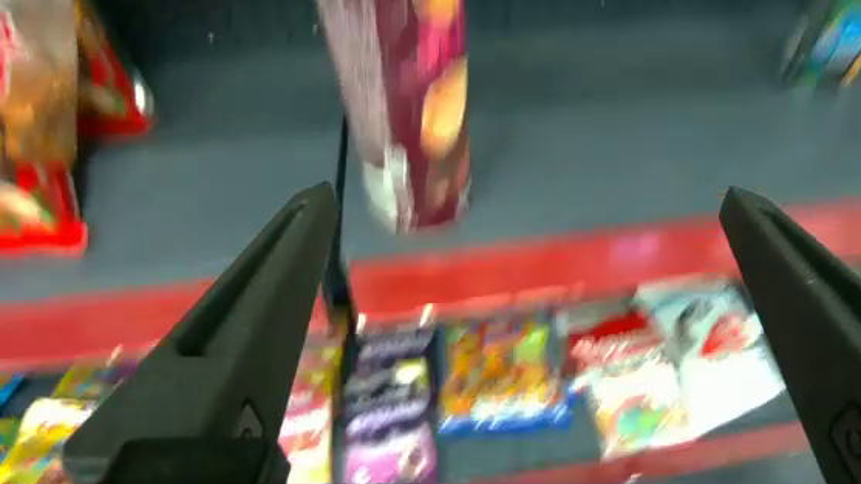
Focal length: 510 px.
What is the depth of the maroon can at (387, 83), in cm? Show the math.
Real span ≈ 6.4 cm
Endpoints: (340, 85), (467, 80)
Apparent span = sqrt((467 - 340)^2 + (85 - 80)^2) = 127 px
Depth = focal length * real span / apparent span = 510 * 6.4 / 127 = 25.7 cm
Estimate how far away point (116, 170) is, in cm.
37.1
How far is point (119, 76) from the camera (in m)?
0.392
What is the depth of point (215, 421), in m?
0.069
